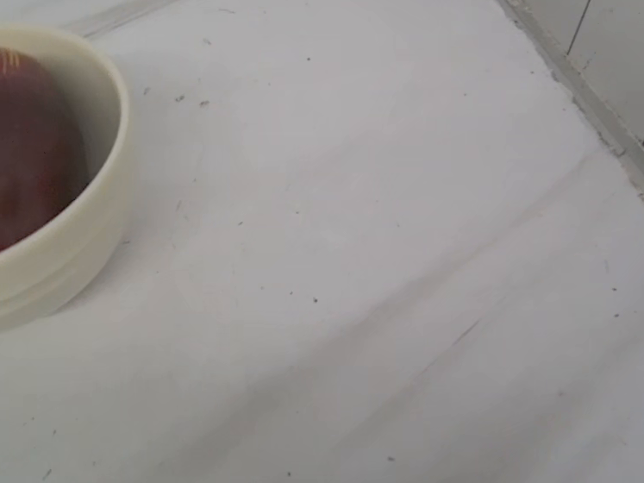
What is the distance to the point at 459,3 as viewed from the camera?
0.356 metres

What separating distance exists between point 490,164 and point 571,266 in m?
0.058

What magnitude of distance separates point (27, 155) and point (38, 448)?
8.8 cm

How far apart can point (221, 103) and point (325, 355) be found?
0.465 feet

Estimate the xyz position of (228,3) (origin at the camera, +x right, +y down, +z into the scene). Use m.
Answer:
(-0.057, -0.133, 0.348)

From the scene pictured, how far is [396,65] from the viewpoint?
31.4 cm

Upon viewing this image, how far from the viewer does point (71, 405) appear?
191 mm

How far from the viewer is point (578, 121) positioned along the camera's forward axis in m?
0.296

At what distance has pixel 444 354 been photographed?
0.209m

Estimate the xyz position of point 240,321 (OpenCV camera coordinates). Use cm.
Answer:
(-3.1, 2.8, 21.3)

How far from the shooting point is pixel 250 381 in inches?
7.84

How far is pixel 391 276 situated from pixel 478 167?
7.3 centimetres

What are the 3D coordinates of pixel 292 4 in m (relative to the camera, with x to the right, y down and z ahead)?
(-0.019, -0.133, 0.350)

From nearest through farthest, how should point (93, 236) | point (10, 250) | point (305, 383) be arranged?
point (10, 250)
point (93, 236)
point (305, 383)

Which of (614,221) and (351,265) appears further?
(614,221)

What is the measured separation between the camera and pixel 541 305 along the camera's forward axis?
224 millimetres

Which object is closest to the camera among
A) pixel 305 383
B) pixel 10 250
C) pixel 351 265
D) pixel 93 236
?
pixel 10 250

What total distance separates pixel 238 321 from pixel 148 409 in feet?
0.140

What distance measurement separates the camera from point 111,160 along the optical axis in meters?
0.174

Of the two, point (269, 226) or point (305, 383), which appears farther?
point (269, 226)

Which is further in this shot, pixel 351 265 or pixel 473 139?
pixel 473 139

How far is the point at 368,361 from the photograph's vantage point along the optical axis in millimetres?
206

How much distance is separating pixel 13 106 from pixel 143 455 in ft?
0.361
